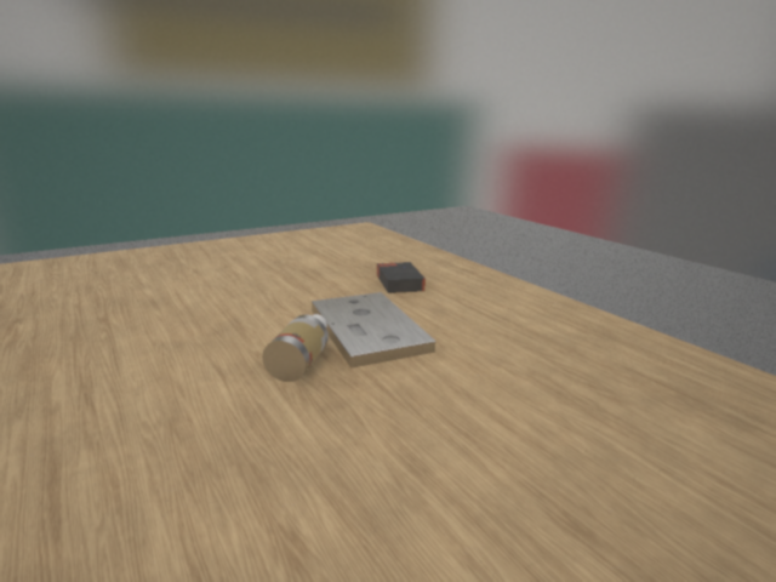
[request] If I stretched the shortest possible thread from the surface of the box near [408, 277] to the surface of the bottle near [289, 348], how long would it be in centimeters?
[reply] Around 24cm.
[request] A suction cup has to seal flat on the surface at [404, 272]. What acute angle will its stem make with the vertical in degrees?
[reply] Around 0°.
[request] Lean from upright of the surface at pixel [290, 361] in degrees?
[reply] Around 0°.
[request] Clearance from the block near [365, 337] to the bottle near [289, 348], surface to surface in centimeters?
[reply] Around 1cm.
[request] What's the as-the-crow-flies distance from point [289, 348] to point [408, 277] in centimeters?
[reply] Around 40cm.
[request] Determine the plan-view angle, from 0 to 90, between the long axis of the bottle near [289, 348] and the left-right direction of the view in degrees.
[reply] Around 77°.
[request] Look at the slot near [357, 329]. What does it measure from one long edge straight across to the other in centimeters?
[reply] Around 2cm.
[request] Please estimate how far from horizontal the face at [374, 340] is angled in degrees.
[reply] Around 0°.
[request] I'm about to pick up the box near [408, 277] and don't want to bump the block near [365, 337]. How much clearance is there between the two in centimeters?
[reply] Around 5cm.
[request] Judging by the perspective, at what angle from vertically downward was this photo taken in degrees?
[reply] Around 69°.
